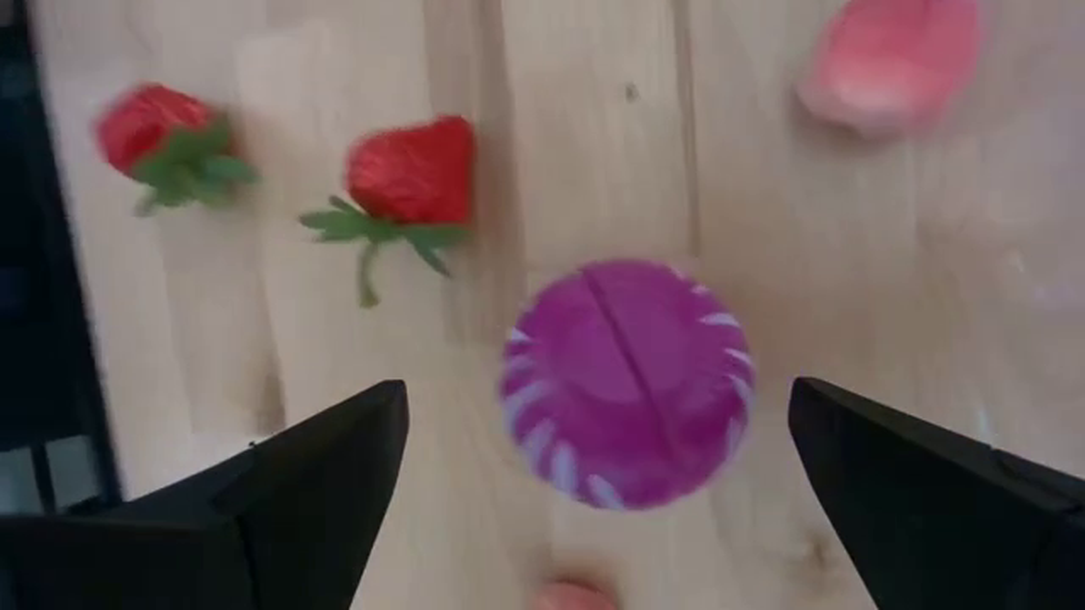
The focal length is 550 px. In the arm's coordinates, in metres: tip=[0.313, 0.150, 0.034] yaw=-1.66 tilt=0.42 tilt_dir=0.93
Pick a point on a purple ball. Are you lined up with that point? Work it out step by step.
Purple ball: at (628, 382)
Spot straight below the gripper: (597, 400)
Offset right in the picture ≈ 0.008 m
Offset up in the picture ≈ 0.006 m
Picture right, in the arm's axes = (cos(yaw), sin(yaw)) = (cos(-1.66), sin(-1.66)) = (-0.089, -0.996)
Picture up, in the arm's axes = (-sin(yaw), cos(yaw)) = (0.996, -0.089)
Move = offset right × picture right + offset up × picture up = 0.008 × (-0.089, -0.996) + 0.006 × (0.996, -0.089) = (0.005, -0.009) m
Goal = tip + move = (0.313, 0.150) + (0.005, -0.009) = (0.318, 0.141) m
Length of the move = √(0.005² + (-0.009)²) = 0.010 m
Lined up (within 0.02 m)? 0.010 < 0.02, so yes
